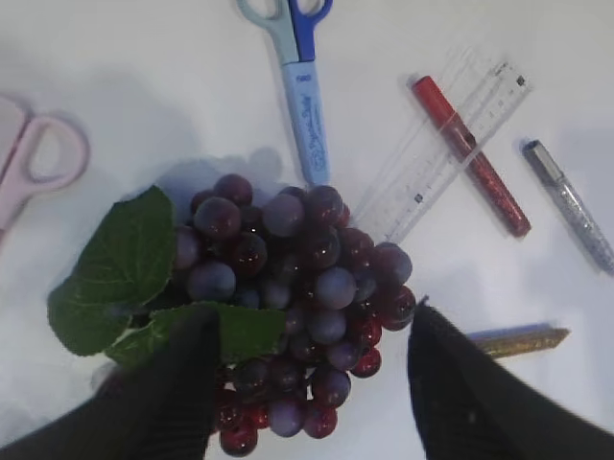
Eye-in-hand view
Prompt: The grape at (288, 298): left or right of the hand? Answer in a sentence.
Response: In this image, the grape at (288, 298) sits on the gripper's left.

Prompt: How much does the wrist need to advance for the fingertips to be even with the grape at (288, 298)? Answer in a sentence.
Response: Projected onto the approach axis, the distance from the fingertips to the grape at (288, 298) comes to 88 mm.

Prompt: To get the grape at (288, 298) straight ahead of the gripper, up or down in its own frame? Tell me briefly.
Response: It's down in the gripper's frame.

